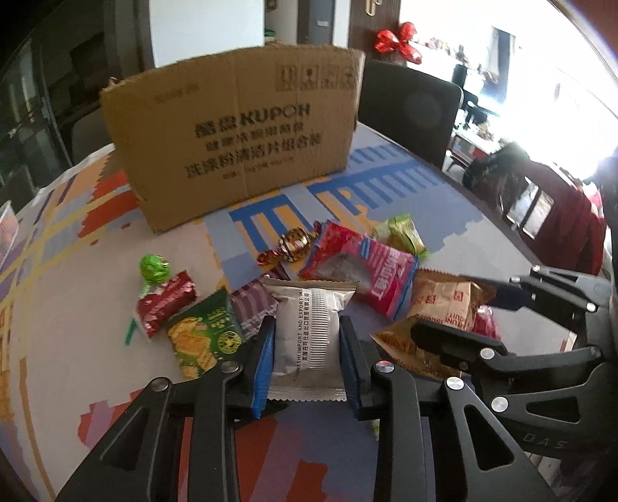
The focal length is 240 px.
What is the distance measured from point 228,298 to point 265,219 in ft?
0.317

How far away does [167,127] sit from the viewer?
0.449 ft

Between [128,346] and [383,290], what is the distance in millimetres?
203

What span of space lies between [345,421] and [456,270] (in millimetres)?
168

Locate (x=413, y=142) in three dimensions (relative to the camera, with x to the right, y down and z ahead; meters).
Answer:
(0.319, -0.360, 0.593)

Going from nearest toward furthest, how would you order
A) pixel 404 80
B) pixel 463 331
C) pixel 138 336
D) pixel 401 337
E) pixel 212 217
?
pixel 463 331 → pixel 401 337 → pixel 138 336 → pixel 212 217 → pixel 404 80

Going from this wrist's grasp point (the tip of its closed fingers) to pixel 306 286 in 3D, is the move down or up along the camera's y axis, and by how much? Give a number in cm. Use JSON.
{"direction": "up", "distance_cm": 2.2}

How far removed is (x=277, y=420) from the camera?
123 mm

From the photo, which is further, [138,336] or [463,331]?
[138,336]

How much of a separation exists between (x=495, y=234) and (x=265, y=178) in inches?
11.47

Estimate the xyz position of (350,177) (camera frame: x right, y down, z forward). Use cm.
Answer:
(5.5, -10.4, 27.5)

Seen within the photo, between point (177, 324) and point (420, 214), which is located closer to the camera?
point (177, 324)

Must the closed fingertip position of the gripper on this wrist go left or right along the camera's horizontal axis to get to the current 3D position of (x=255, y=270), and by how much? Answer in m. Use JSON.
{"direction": "left", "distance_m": 0.041}

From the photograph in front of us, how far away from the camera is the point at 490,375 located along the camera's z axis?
2.57 inches

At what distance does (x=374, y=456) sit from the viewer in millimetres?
107

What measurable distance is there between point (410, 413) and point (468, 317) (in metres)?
0.082

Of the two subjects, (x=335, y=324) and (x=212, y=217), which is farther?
(x=212, y=217)

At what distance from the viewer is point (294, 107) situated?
0.180 m

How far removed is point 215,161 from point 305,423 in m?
0.213

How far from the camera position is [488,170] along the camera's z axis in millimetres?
394

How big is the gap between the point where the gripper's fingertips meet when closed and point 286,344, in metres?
0.026

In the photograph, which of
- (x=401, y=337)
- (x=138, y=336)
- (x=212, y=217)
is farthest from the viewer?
(x=212, y=217)

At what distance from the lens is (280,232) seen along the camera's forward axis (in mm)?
215

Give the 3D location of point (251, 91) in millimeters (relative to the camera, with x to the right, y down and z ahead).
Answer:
(-44, -136, 150)

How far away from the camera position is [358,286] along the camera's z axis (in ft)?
0.553

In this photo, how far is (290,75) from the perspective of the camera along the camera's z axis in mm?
152

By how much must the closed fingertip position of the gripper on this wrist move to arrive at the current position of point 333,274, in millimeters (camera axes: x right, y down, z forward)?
(20, -26, 45)
